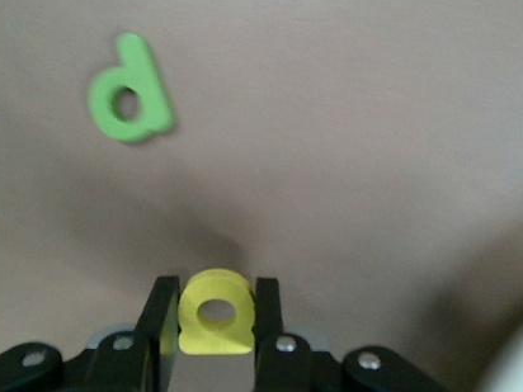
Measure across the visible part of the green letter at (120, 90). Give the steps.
Real size ~ 2.5 cm
Opposite edges: (88, 101), (159, 78)
Size in the image = sqrt((159 - 88)**2 + (101 - 78)**2) = 75 px
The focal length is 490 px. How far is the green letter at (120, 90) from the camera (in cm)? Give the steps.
Depth = focal length * real size / size in the image = 490 * 2.5 / 75 = 16.3 cm
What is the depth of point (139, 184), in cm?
17.0
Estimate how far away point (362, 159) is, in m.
0.17
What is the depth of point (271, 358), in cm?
11.2
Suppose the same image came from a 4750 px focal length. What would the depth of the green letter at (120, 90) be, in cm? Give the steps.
Depth = focal length * real size / size in the image = 4750 * 2.5 / 75 = 158.3 cm
